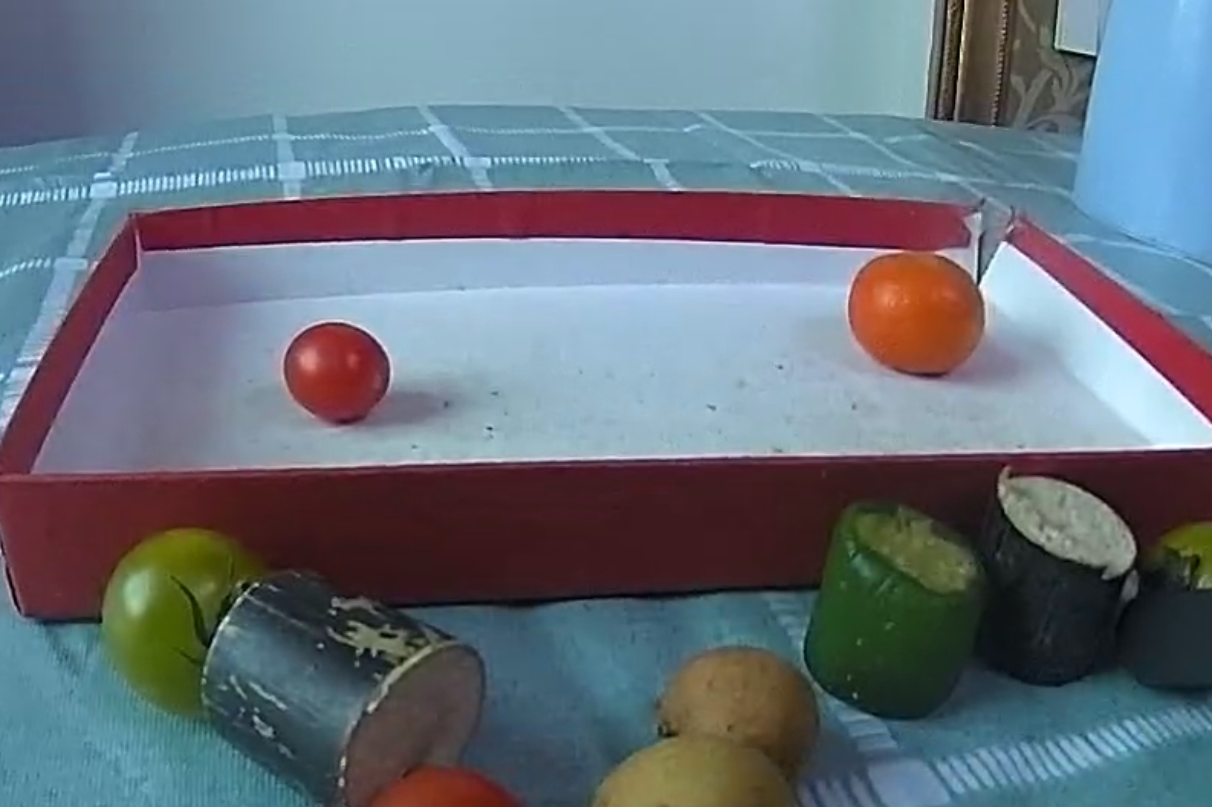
Question: If pixels are streamed from the bottom row upward, does the dark cylinder near column 341, row 691 arrive after the green tomato near column 1208, row 558?
Answer: no

Question: A helper must lay a rope straight from the camera to one object. Which requires the longest rope, the orange near column 913, row 314 or the green tomato near column 1208, row 558?
Answer: the orange

Question: To move the green tomato near column 1208, row 558 onto the spot of the dark cylinder near column 341, row 691 by the shortest path, which way does it go in the image, left or right?
Answer: left

Question: If a function returns true when its first argument is farther from the camera, does `check(the dark stub near column 1058, row 570, the orange near column 913, row 314)` return true?
Answer: no

Question: To approach the green tomato near column 1208, row 558 from the side facing the small red tomato near column 335, row 370, do I come in from the right or left, in the camera view?
Answer: left

Question: Were the dark cylinder near column 341, row 691 and the dark stub near column 1058, row 570 swapped, would the camera then see the dark cylinder near column 341, row 691 to the left or right of the dark stub near column 1058, row 570?
Answer: right

